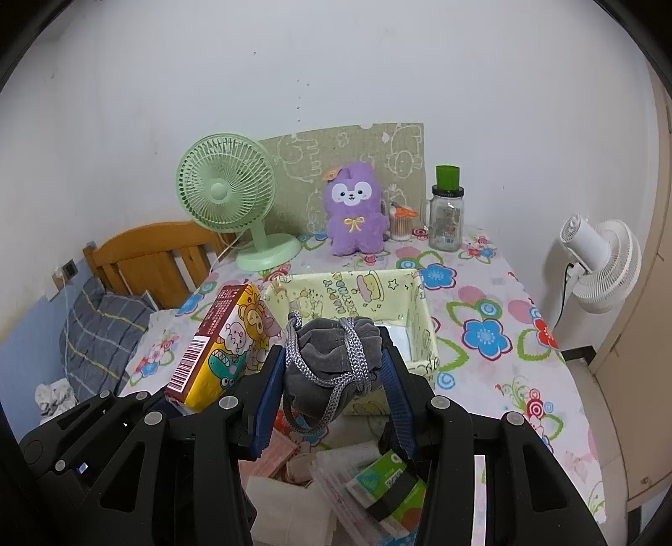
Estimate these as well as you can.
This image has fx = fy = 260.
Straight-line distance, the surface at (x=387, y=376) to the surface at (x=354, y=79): 636 mm.
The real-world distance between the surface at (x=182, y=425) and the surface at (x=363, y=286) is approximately 289 mm.
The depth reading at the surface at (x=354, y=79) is 461 mm.
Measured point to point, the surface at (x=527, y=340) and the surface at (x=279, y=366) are 371 mm apart.
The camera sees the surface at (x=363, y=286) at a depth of 336 mm.
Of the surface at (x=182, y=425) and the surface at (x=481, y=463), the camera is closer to the surface at (x=182, y=425).
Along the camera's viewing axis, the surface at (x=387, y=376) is 105 mm out.
